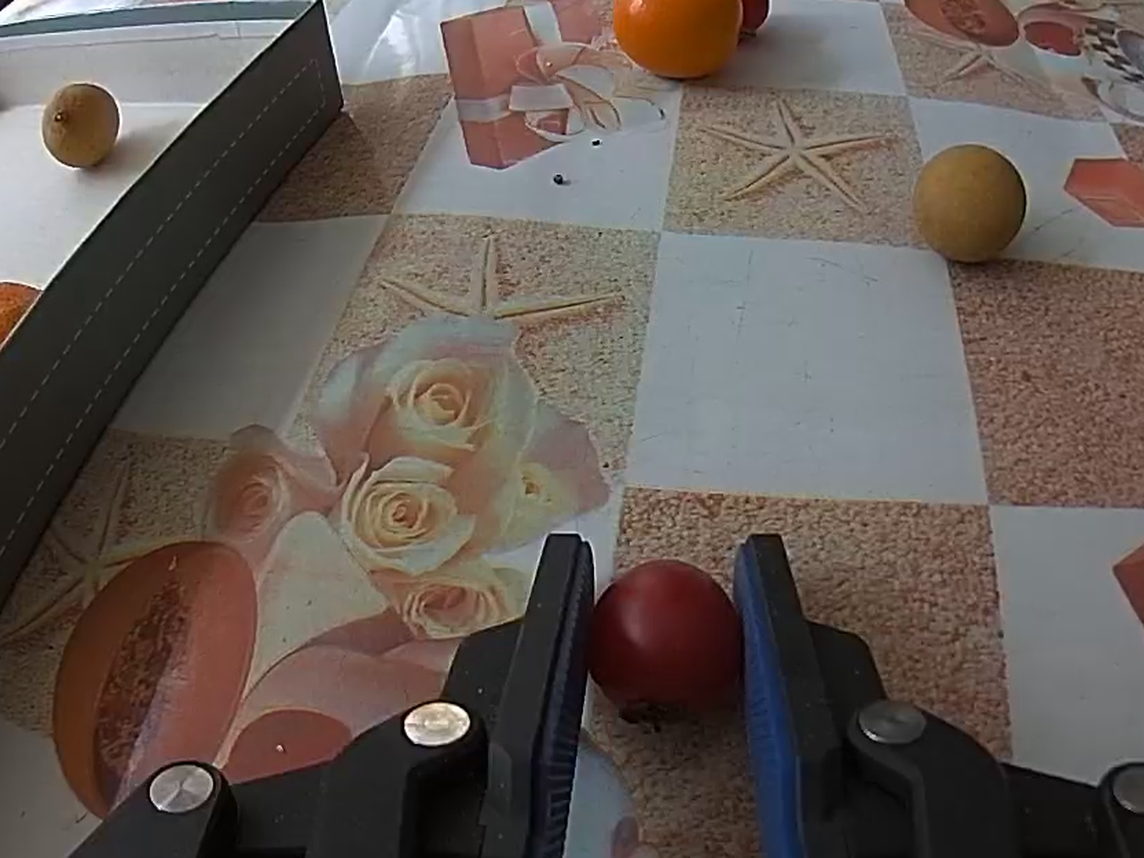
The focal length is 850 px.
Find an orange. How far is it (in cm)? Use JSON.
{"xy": [675, 19], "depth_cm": 20.9}
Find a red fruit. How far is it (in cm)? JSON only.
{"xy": [667, 627], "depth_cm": 10.2}
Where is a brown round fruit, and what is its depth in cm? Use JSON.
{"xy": [79, 112], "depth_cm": 19.3}
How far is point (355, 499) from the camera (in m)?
0.14
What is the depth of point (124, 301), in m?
0.15
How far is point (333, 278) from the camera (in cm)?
17.6
